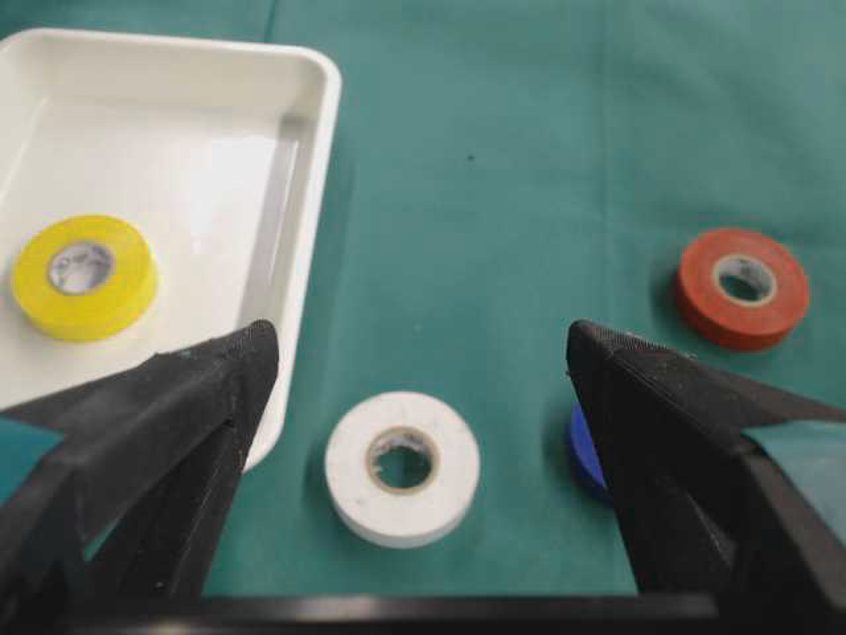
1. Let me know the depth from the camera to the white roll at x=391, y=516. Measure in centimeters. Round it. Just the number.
40
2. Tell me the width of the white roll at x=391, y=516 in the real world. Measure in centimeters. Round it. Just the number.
8
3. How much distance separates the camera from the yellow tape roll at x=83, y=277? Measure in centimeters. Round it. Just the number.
47
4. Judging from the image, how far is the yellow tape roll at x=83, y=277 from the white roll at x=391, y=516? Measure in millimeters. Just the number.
223
